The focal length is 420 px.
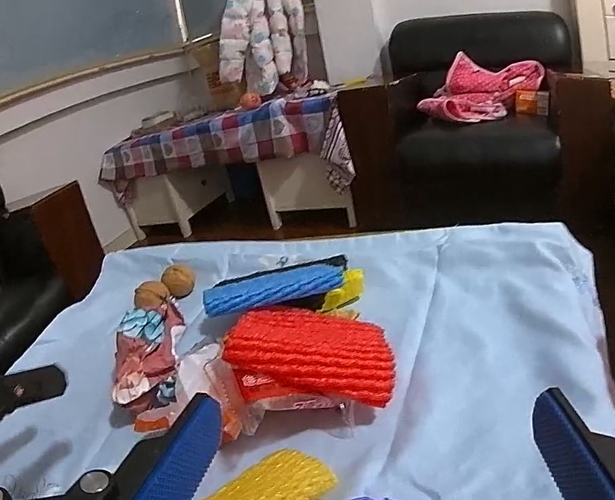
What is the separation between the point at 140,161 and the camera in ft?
6.180

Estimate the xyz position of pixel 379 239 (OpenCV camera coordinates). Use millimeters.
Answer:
(68, -10, 395)

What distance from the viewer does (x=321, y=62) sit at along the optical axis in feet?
6.441

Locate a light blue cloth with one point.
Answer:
(485,320)

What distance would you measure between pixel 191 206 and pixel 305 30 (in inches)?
41.08

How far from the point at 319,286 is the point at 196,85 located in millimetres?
2612

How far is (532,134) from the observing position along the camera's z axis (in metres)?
1.157

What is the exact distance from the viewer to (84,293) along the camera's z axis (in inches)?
43.21

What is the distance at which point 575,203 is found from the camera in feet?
3.763

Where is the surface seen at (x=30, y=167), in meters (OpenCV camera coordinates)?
(-1.289, -0.392, 1.597)

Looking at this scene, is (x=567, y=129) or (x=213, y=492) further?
(x=567, y=129)

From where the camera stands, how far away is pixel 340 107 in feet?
4.512

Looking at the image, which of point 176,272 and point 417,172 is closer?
point 176,272

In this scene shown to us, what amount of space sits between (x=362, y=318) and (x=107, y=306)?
285mm

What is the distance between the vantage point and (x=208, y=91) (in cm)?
191.6

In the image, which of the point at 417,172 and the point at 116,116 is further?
the point at 116,116

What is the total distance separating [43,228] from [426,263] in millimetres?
1053

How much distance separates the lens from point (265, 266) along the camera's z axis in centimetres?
41.0
